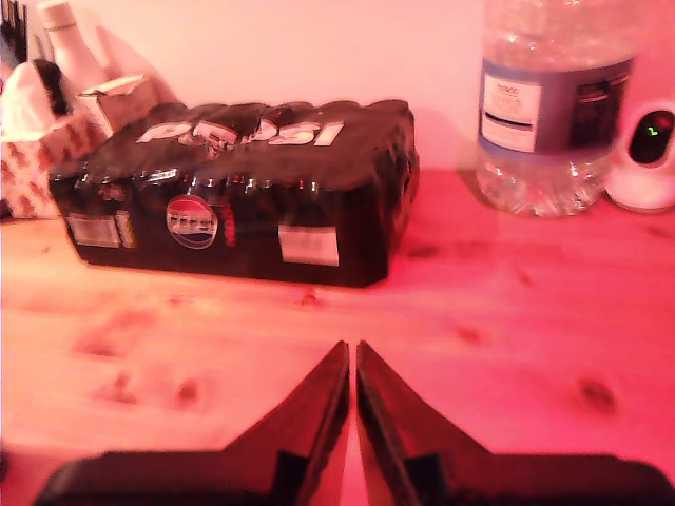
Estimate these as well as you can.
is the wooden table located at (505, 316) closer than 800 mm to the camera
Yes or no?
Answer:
yes
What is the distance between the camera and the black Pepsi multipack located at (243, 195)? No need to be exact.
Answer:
Approximately 473 mm.
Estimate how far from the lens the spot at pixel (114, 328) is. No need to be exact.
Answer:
Somewhere near 491 mm.
